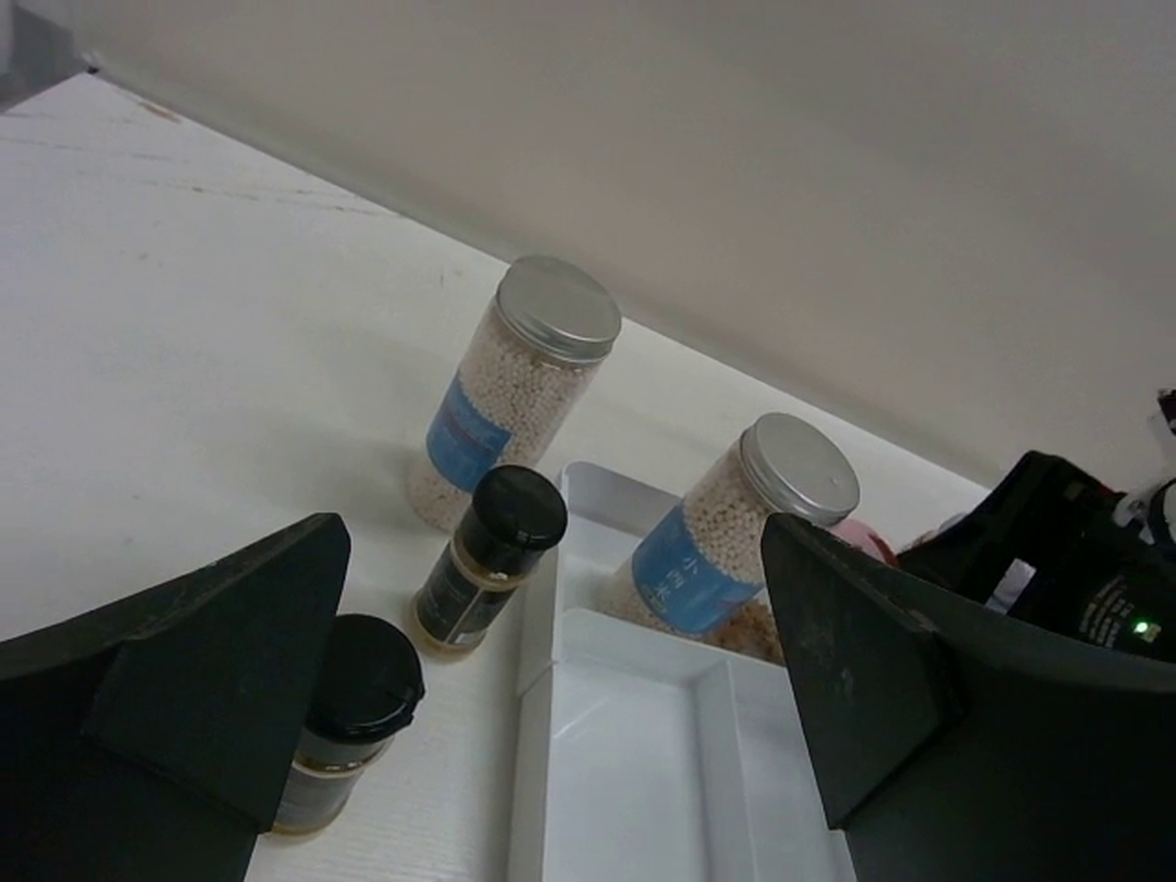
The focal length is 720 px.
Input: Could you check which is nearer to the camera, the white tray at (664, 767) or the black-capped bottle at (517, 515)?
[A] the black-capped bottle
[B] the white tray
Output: [A] the black-capped bottle
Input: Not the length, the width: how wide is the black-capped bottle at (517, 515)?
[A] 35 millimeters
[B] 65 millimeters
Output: [A] 35 millimeters
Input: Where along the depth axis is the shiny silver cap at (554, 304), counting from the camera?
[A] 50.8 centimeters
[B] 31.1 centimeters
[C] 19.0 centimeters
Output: [B] 31.1 centimeters
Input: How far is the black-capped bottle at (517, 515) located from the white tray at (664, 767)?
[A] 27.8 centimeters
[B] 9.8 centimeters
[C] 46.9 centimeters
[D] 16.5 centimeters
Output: [D] 16.5 centimeters
